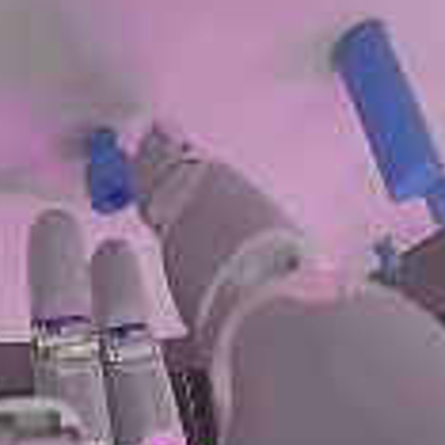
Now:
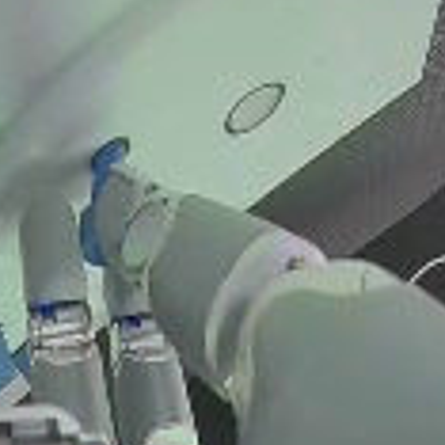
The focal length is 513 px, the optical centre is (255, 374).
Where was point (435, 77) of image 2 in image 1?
out of view
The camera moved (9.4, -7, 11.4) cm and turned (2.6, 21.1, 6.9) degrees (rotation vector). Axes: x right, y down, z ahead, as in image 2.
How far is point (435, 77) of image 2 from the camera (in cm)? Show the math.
Same point in image 1: out of view, so can't triangulate
Estimated depth ≈ 26.0 cm
